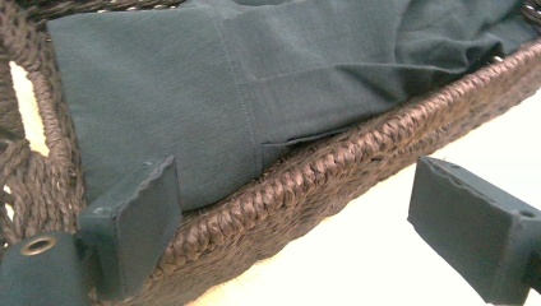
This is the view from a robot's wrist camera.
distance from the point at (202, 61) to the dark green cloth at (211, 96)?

Somewhere around 1.1 in.

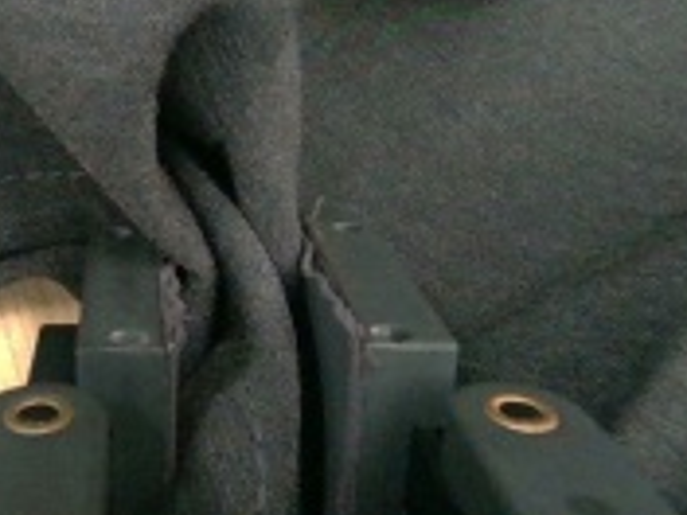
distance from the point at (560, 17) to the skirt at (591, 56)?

Somewhere around 0.4 in.

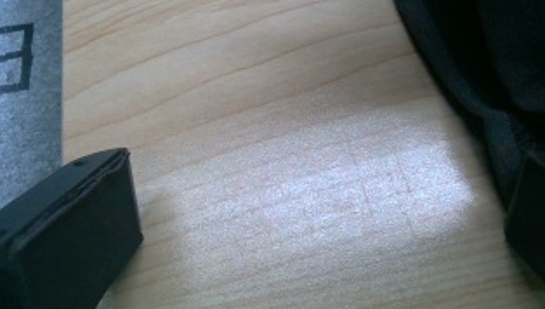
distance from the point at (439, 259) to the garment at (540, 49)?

Somewhere around 2.5 in.

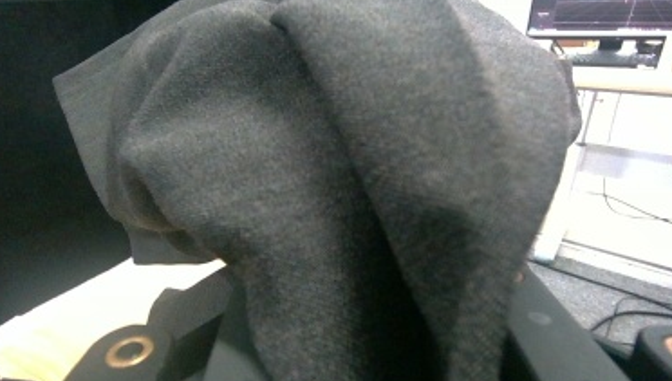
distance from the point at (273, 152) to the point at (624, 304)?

Somewhere around 68.0 in.

